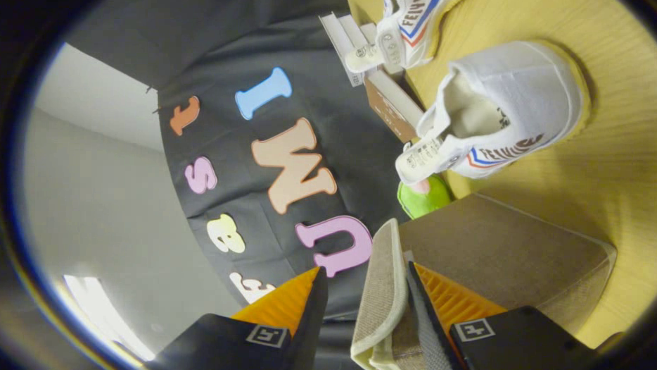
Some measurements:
Tell me whether the spot at pixel column 300, row 167 is closer to the camera than the spot at pixel column 404, row 52.
No
Estimate the distance from the camera to the spot at pixel column 290, row 74.
0.94 m
Is the spot at pixel column 266, row 102 located more distant from the camera compared to the cartons @ column 379, row 83?
Yes
How far is the cartons @ column 379, row 83 located from the spot at pixel column 404, row 52?
0.21 m
what depth is the spot at pixel column 233, row 161 at
1.09 m
I'd like to know the distance between the spot at pixel column 290, row 74 and the spot at pixel column 266, row 102.
0.18 m
